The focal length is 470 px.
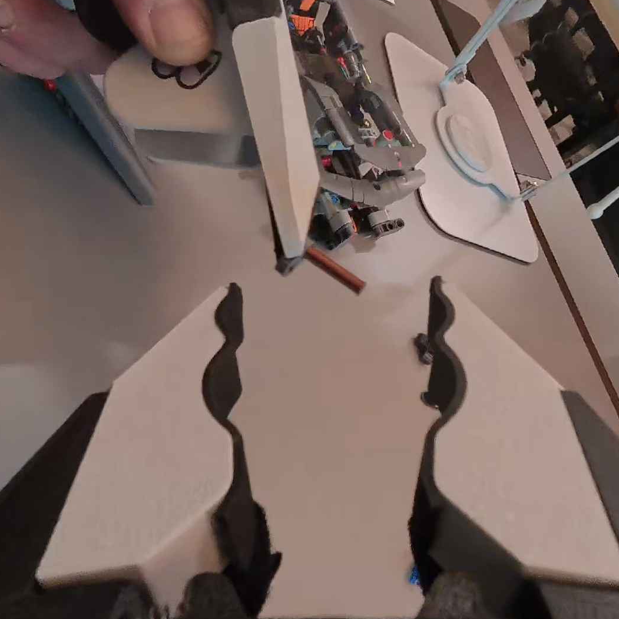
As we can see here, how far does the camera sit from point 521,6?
56.42 inches

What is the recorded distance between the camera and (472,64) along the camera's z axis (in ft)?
1.86

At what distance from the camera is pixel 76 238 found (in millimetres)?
213

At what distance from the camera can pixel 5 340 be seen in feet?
0.60

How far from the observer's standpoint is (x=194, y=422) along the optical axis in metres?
0.08

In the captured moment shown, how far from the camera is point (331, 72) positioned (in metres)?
0.30

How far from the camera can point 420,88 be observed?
1.499ft

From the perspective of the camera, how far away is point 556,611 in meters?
0.05

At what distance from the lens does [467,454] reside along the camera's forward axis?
7.5cm
